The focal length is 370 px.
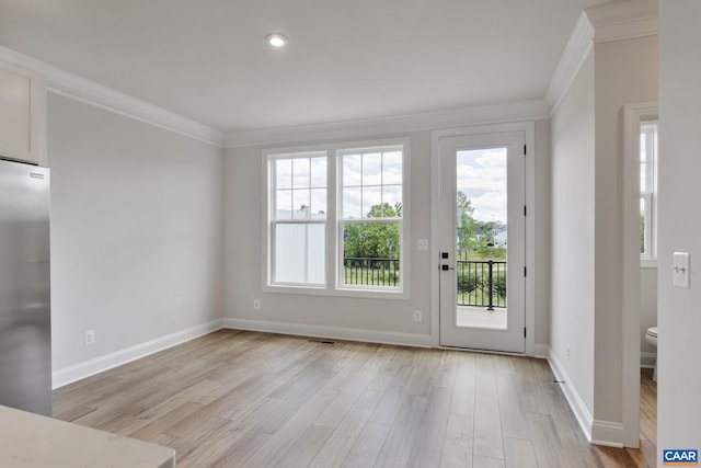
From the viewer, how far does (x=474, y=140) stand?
4.08 m

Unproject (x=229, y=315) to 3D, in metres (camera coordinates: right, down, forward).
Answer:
(-1.66, 1.11, 5.09)

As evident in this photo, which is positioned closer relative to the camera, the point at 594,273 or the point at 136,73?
the point at 594,273

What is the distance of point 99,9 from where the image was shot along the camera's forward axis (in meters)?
2.22

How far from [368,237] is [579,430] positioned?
109 inches

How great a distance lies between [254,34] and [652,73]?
2.49 metres

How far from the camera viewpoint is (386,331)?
173 inches

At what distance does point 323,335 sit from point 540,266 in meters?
2.61

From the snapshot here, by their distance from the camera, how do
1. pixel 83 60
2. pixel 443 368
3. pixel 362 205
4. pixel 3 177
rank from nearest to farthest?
pixel 3 177, pixel 83 60, pixel 443 368, pixel 362 205

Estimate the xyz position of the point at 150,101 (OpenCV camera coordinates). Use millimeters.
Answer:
(-2041, -1353, 3791)

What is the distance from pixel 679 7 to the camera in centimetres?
134

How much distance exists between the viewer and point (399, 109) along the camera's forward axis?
13.2 feet

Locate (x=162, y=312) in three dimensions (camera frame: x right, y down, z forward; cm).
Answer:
(-210, 88, 416)

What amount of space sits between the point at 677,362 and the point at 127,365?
417 centimetres

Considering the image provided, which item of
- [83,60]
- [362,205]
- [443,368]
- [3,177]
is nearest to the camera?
[3,177]

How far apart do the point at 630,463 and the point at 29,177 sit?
3955 millimetres

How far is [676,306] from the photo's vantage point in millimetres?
1398

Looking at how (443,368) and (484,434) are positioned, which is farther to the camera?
(443,368)

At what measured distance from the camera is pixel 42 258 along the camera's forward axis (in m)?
2.40

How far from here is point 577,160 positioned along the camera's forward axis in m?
2.72

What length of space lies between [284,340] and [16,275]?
2787 millimetres

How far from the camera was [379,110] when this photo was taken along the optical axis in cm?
405
